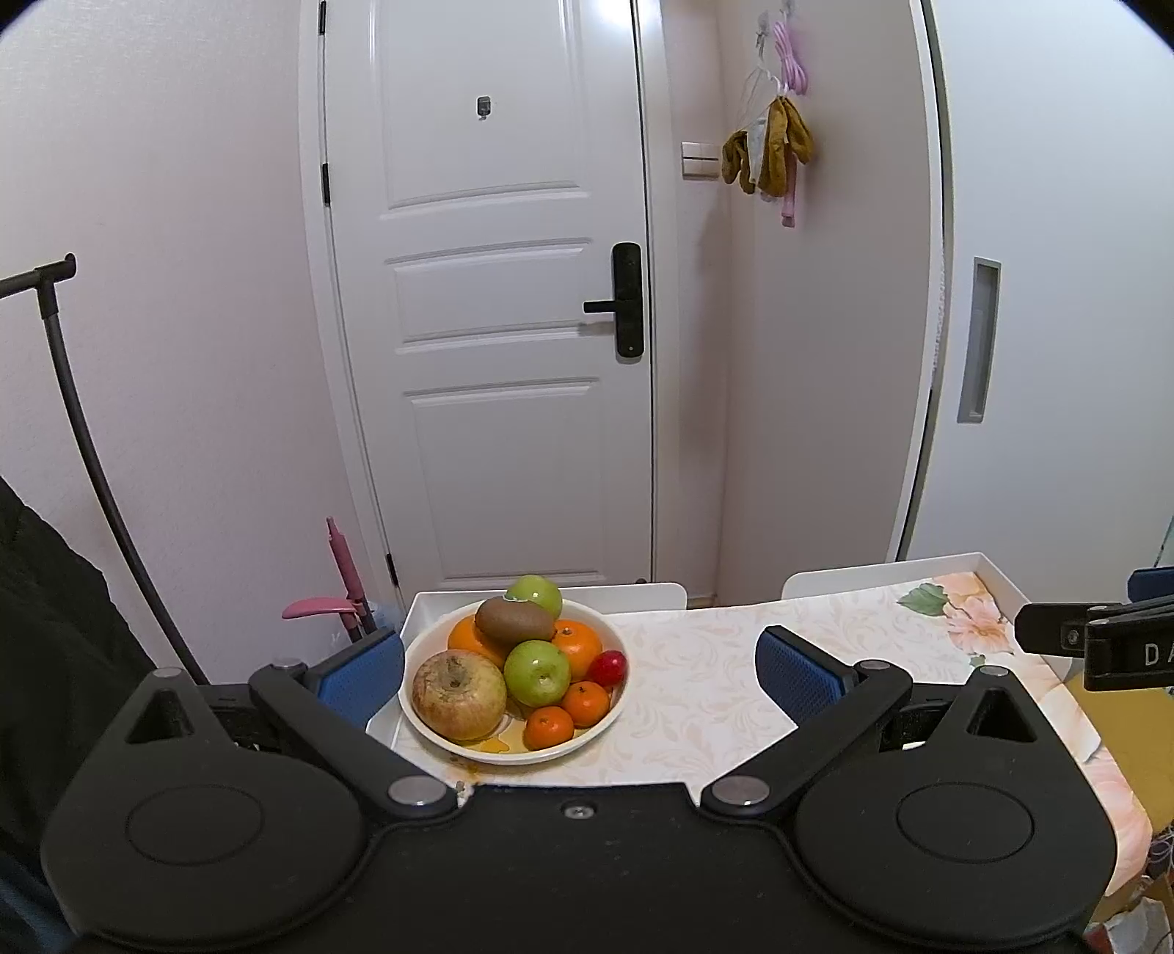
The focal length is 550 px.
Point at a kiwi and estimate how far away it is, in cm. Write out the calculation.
Location: (507, 621)
Opposite edges: (475, 616), (554, 628)
Apparent size = sqrt((554 - 475)^2 + (628 - 616)^2) = 80 px
Actual size ≈ 6.2 cm
Distance = focal length * actual size / apparent size = 550 * 6.2 / 80 = 42.6 cm
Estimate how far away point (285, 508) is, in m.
1.03
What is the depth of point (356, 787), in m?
0.06
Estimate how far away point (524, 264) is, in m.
1.15
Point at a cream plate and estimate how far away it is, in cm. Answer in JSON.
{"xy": [507, 730], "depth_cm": 40.4}
